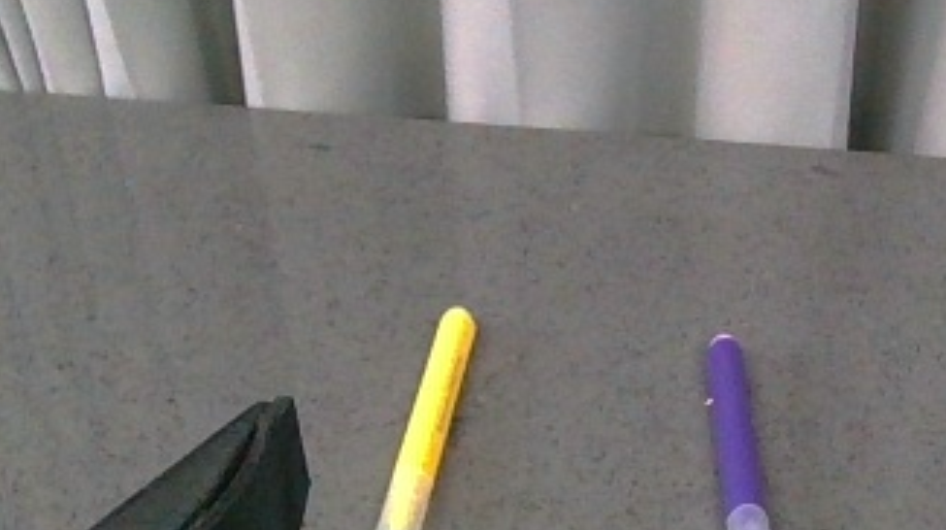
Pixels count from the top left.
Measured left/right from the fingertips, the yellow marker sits 94 mm left.
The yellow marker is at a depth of 419 mm.
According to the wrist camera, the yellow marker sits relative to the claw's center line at 226 mm down.
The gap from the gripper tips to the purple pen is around 368 mm.
